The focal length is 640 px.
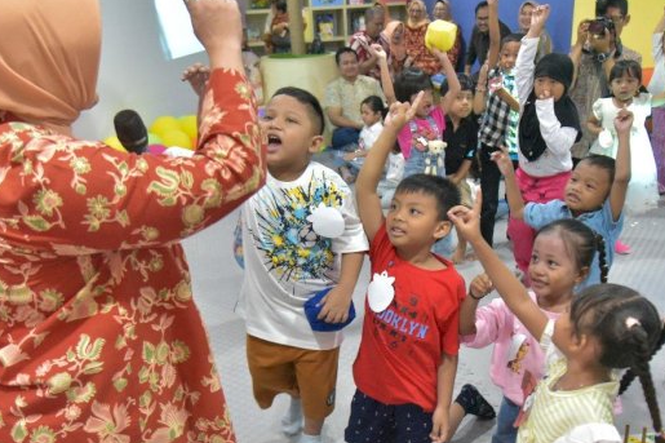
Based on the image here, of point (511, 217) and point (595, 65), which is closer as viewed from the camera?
point (511, 217)

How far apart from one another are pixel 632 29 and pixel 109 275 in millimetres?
6210

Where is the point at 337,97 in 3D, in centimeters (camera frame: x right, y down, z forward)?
(5, -117, 613)

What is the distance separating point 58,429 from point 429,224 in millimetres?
1144

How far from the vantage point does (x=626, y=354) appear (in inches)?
51.1

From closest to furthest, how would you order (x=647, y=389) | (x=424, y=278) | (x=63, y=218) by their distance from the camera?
1. (x=63, y=218)
2. (x=647, y=389)
3. (x=424, y=278)

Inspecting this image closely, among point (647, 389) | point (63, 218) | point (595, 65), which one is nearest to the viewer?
point (63, 218)

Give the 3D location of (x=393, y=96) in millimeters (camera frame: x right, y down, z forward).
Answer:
(337, -691, 3571)

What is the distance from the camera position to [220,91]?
1.01 meters

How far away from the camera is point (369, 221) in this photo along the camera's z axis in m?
1.98

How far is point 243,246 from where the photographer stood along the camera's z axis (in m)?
2.02

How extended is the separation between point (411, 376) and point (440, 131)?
6.69ft

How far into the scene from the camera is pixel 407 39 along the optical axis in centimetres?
665

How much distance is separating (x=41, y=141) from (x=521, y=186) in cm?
278

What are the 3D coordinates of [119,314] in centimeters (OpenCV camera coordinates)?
(-35, 15, 104)

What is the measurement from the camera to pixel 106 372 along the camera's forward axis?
1.02m

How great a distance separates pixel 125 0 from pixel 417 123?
3017 mm

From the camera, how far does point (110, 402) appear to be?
1034 mm

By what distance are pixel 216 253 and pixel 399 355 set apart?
2.46 m

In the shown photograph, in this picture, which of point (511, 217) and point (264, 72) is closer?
point (511, 217)

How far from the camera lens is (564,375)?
143cm

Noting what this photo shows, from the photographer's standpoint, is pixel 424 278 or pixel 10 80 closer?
pixel 10 80

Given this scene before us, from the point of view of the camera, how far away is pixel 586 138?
4.46m
